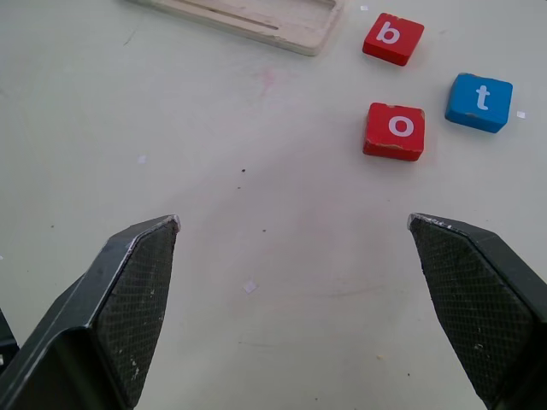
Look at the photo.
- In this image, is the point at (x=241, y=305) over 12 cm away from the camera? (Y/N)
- Y
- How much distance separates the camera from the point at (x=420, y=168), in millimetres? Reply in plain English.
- From where the picture was taken, the point at (x=420, y=168) is about 181 mm away.
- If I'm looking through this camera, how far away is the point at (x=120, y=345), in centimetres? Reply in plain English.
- The point at (x=120, y=345) appears at a camera distance of 6.3 cm.
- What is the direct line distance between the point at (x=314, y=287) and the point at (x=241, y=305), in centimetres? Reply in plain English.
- The point at (x=314, y=287) and the point at (x=241, y=305) sit about 3.5 cm from each other.
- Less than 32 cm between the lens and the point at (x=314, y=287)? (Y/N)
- Y
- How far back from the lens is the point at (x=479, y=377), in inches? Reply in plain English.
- The camera sees the point at (x=479, y=377) at a depth of 2.8 in.
